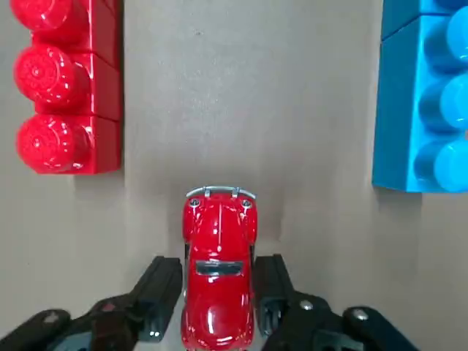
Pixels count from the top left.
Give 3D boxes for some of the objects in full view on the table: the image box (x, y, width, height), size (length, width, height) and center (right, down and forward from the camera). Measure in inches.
red toy block: [15, 45, 108, 76], [1.2, 1.1, 2.2], [-3.2, -1.8, 6.0] in
red toy block: [17, 114, 104, 61], [1.2, 1.1, 2.2], [-3.3, -0.7, 6.1] in

